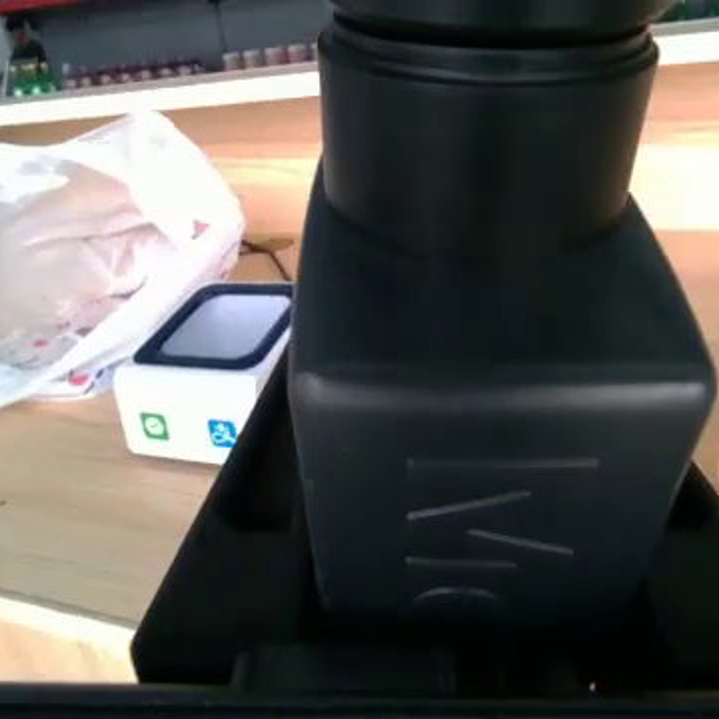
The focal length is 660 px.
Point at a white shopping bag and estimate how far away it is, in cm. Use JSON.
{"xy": [12, 258], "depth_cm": 64.6}
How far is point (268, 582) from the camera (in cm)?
7.2
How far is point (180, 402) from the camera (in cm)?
35.9
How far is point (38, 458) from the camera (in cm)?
41.1
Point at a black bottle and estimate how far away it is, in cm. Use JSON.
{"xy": [506, 386], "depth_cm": 5.5}
